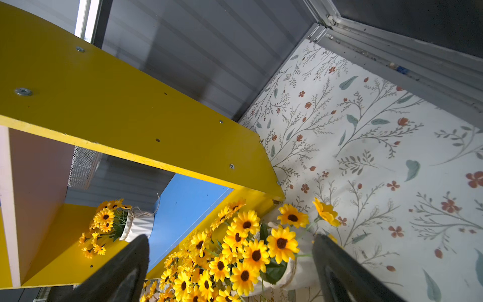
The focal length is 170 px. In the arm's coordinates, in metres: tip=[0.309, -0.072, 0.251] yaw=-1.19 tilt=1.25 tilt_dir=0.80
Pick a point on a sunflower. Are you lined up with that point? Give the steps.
Sunflower: pixel (282, 244)
Going straight down, the gripper lands at: (378, 260)
Gap right in the image ~ -0.053 m
Gap up in the image ~ 0.012 m
Image right, in the arm's axes = (cos(yaw), sin(yaw)) = (cos(-1.19), sin(-1.19)) = (0.372, -0.928)
Image up, in the arm's axes = (-sin(yaw), cos(yaw)) = (0.928, 0.372)
Move = gap right * image right + gap up * image up = -0.053 * (0.372, -0.928) + 0.012 * (0.928, 0.372) = (-0.009, 0.054) m
New position = tip + move = (0.309, -0.072) + (-0.009, 0.054) = (0.300, -0.018) m
Length of the move = sqrt((-0.009)**2 + 0.054**2) = 0.055 m
Lined up (within 0.02 m)? 0.055 >= 0.02, so no
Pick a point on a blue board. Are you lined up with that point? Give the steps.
Blue board: pixel (190, 197)
Going straight down, the gripper lands at: (378, 260)
Gap right in the image ~ -0.291 m
Gap up in the image ~ 0.122 m
Image right, in the arm's axes = (cos(yaw), sin(yaw)) = (cos(-1.19), sin(-1.19)) = (0.372, -0.928)
Image up, in the arm's axes = (-sin(yaw), cos(yaw)) = (0.928, 0.372)
Move = gap right * image right + gap up * image up = -0.291 * (0.372, -0.928) + 0.122 * (0.928, 0.372) = (0.005, 0.315) m
New position = tip + move = (0.309, -0.072) + (0.005, 0.315) = (0.314, 0.243) m
Length of the move = sqrt(0.005**2 + 0.315**2) = 0.315 m
Lined up (within 0.02 m)? 0.315 >= 0.02, so no
